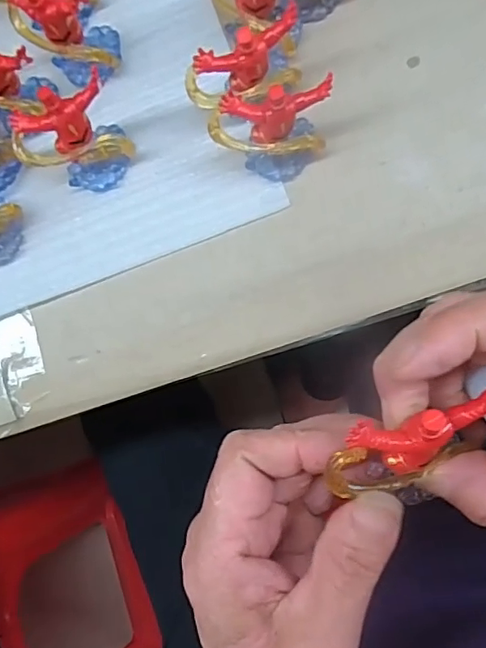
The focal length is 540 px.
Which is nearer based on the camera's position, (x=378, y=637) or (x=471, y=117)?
(x=378, y=637)

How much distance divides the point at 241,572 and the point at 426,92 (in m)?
0.246

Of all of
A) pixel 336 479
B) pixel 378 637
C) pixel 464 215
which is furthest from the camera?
pixel 464 215

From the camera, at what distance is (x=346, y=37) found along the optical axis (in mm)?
293

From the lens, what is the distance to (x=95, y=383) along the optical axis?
29.1cm

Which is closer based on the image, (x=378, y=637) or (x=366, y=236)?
(x=378, y=637)

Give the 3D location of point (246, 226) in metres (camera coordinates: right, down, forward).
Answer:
(0.002, -0.050, 0.286)

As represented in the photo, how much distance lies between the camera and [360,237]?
0.913 ft

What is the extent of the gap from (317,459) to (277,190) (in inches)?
6.13

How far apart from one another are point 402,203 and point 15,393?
22.8 cm

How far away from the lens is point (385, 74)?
0.943 feet

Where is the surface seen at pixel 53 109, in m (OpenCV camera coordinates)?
(-0.086, -0.097, 0.258)

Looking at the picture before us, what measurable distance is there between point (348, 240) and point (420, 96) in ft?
0.267

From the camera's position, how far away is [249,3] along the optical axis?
270 millimetres

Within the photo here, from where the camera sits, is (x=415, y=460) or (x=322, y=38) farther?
(x=322, y=38)

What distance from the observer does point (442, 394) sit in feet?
0.645

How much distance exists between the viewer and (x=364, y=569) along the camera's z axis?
16.2 cm

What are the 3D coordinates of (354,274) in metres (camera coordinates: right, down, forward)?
(0.058, -0.025, 0.280)

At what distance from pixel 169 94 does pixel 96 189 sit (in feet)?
0.212

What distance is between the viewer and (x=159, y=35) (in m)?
0.307

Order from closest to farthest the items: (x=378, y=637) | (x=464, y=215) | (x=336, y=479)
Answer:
(x=336, y=479), (x=378, y=637), (x=464, y=215)

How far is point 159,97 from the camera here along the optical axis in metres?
0.300

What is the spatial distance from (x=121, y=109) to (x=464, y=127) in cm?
17.8
